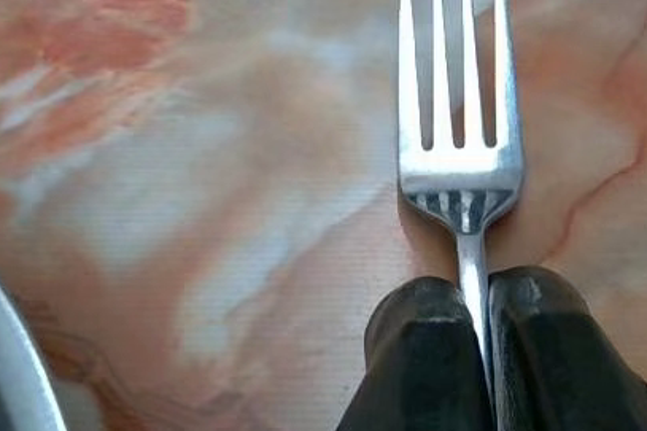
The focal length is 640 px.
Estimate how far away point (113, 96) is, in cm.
13.8
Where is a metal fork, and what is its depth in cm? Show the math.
Location: (464, 186)
Edge pixels: (399, 183), (522, 180)
Size in pixels = √((522 − 399)² + (183 − 180)²) = 123 px
Real size ≈ 2.3 cm
Depth = focal length × real size ÷ size in pixels = 640 × 2.3 ÷ 123 = 12.0 cm
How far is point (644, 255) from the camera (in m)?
0.117
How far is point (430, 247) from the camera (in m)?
0.118
